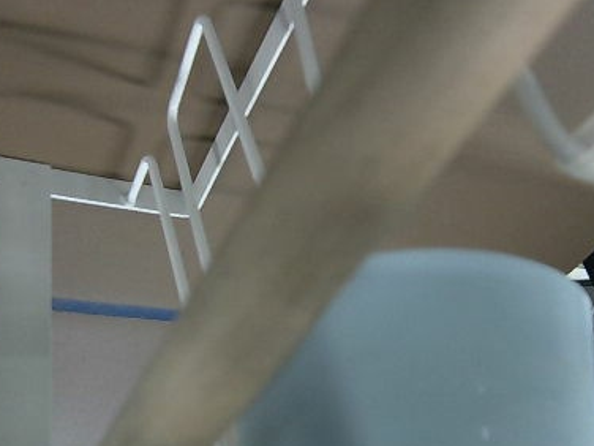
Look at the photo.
Report the depth value at the wooden dowel near (372, 177). (Unit: mm) Answer in JSON.

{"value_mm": 62}

What depth does the camera see point (324, 329) at? (Unit: mm) Answer in JSON.

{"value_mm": 104}

Which object, point (188, 75) or point (307, 408), has more distance to the camera? Answer in JSON.

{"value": "point (188, 75)"}

how far away is point (580, 16) from the camera in this shot
(Unit: mm) Answer in JSON.

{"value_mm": 277}

For this image, determine the depth of point (362, 244). (Unit: mm) Answer in JSON.

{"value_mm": 68}

I'd like the distance from the camera to point (564, 445). (Unit: mm) Answer in JSON.

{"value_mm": 105}

Estimate how far from the lens point (291, 179) is. (Unit: mm) Answer in JSON.

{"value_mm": 65}

